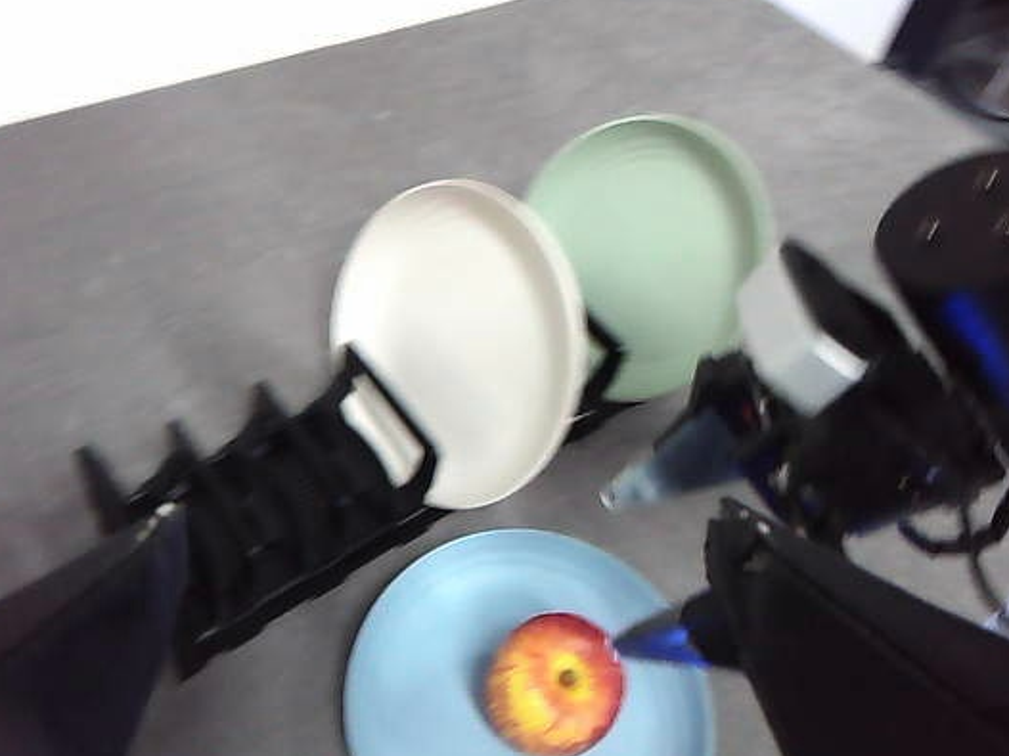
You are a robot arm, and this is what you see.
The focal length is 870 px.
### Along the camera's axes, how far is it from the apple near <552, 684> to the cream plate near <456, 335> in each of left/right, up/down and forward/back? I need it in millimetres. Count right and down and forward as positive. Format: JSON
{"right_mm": -49, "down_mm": -184, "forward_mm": 114}

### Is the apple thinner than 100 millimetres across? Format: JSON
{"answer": true}

